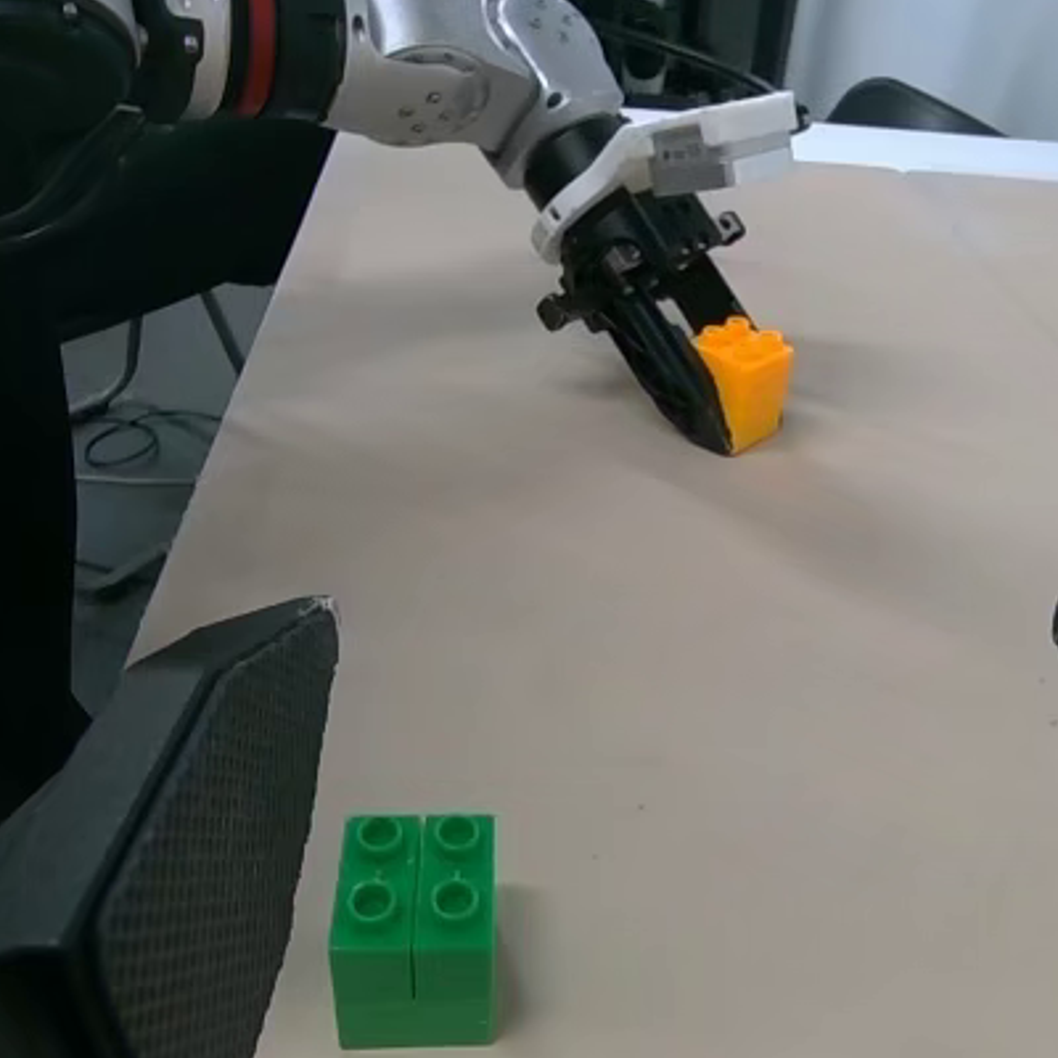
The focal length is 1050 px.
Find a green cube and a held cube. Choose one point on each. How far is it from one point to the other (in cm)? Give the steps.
Green cube: at (416, 924), depth ≈ 18.9 cm
Held cube: at (747, 384), depth ≈ 38.8 cm
Difference across the image ≈ 15.2 cm
Depth difference = 38.8 - 18.9 = 19.9 cm
Total distance = √(difference across the image² + depth difference²) = √(15.2² + 19.9²) = 25.0 cm
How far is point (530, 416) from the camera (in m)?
0.413
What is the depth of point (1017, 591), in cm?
35.3
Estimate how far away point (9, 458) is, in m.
0.796
